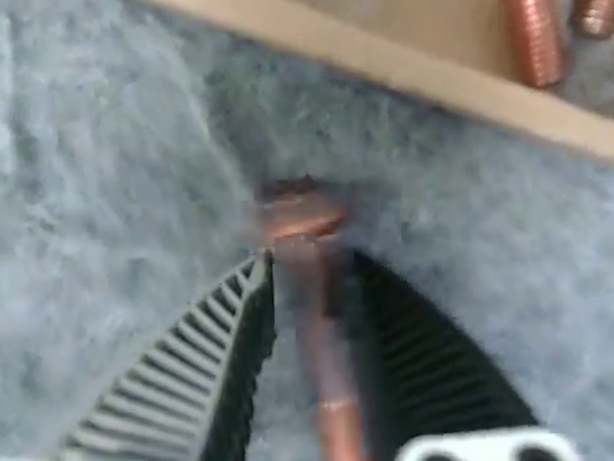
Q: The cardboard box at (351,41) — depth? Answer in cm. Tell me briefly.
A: The cardboard box at (351,41) is at a depth of 9 centimeters.
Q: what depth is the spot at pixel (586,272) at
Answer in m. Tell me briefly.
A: The spot at pixel (586,272) appears at a camera distance of 0.14 meters.
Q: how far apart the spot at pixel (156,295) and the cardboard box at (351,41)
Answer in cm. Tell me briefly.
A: Straight-line distance, the spot at pixel (156,295) to the cardboard box at (351,41): 7 centimeters.
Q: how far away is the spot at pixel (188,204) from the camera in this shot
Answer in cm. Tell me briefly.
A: The distance between the lens and the spot at pixel (188,204) is 13 centimeters.
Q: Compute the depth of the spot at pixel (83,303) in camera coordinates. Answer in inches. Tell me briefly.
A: The distance from the camera to the spot at pixel (83,303) is 5 inches.
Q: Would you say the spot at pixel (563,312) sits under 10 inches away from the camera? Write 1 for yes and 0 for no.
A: 1
